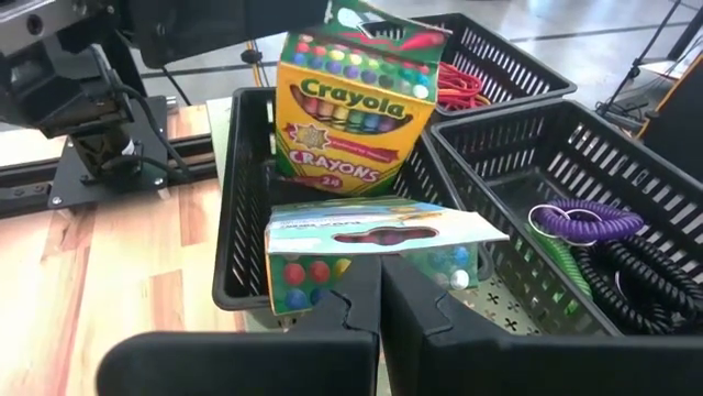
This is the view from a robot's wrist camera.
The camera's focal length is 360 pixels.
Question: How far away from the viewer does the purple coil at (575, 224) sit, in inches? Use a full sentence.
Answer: Seen from the camera, the purple coil at (575, 224) lies at a depth of 7.8 inches.

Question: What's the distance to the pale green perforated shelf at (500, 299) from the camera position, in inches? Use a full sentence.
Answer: The scene depth at the pale green perforated shelf at (500, 299) is 7.6 inches.

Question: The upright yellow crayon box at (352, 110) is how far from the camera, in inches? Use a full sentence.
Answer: Judging by eye, the upright yellow crayon box at (352, 110) is 6.7 inches from the camera.

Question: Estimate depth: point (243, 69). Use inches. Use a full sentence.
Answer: Judging by eye, point (243, 69) is 97.2 inches from the camera.

